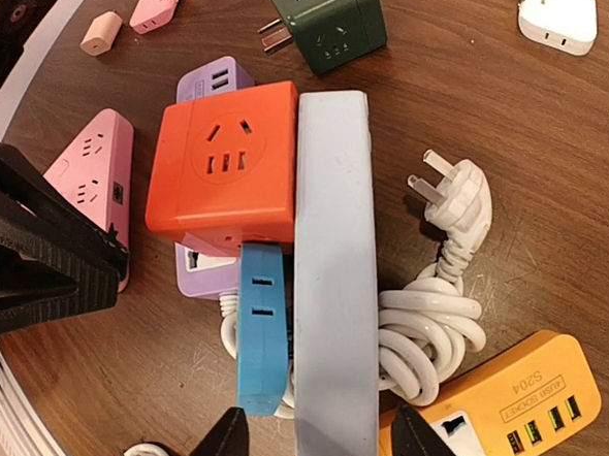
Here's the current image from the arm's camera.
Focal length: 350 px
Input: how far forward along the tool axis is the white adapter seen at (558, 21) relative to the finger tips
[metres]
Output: 0.144 m
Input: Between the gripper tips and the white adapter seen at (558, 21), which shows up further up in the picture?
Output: The white adapter seen at (558, 21)
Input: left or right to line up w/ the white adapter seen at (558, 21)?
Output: Right
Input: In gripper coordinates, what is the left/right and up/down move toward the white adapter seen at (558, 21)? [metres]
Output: 0.161 m to the right, then 0.155 m up
